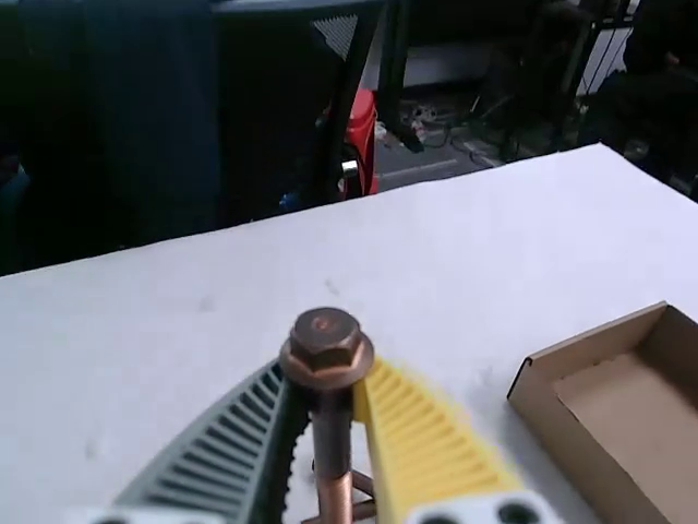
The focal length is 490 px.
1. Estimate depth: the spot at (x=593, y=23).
72.4 inches
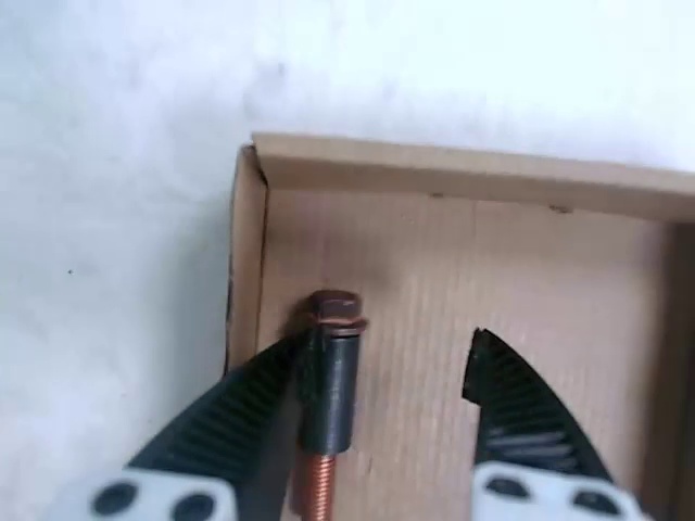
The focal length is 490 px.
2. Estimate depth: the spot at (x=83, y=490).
2.9 inches
